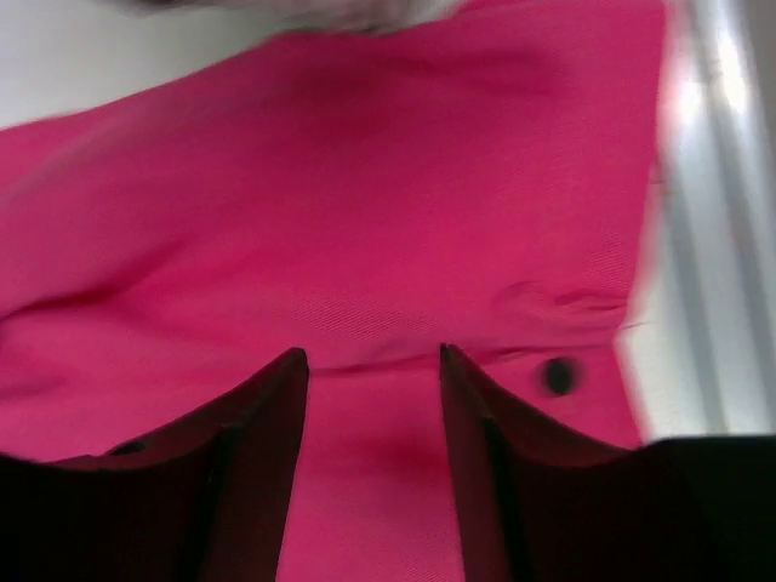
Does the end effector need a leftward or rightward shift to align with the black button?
right
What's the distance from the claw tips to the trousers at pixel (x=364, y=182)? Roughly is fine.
13 centimetres
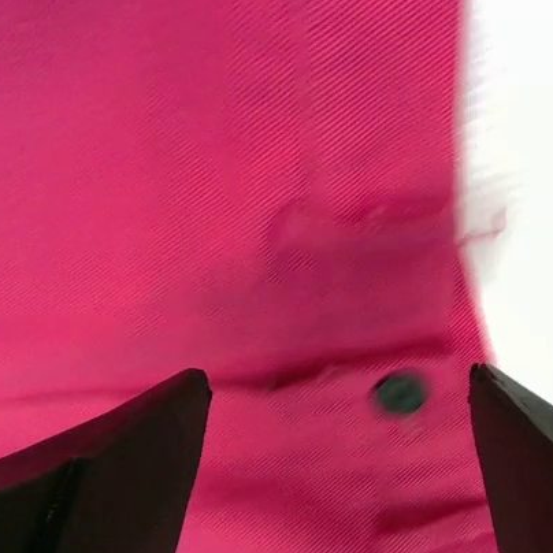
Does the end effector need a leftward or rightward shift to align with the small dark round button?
right
